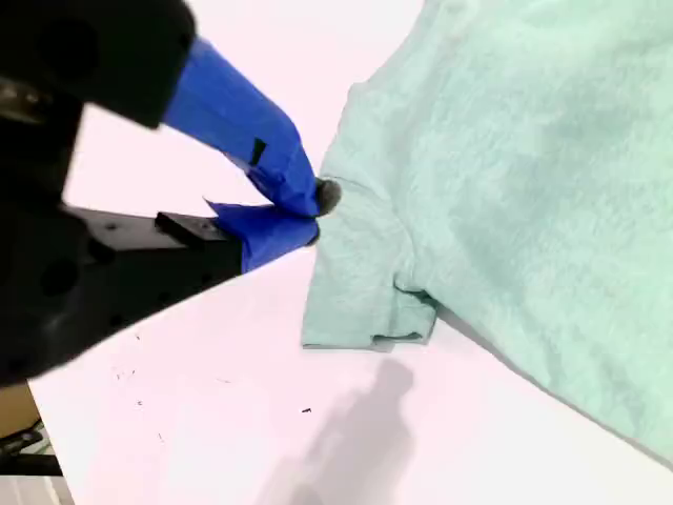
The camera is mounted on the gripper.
**Question:** I need to know which is nearer the camera, the spot at (228, 477) or the spot at (380, 480).
**Answer:** spot at (380, 480)

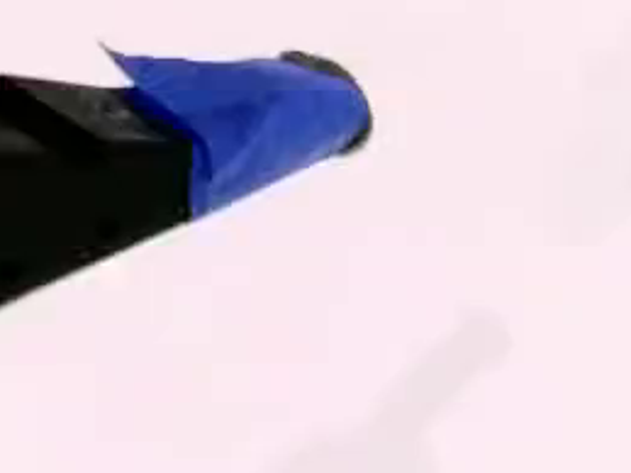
**Question:** I need to know which is nearer the camera, the spot at (447, 84) or the spot at (588, 459).
**Answer:** spot at (588, 459)

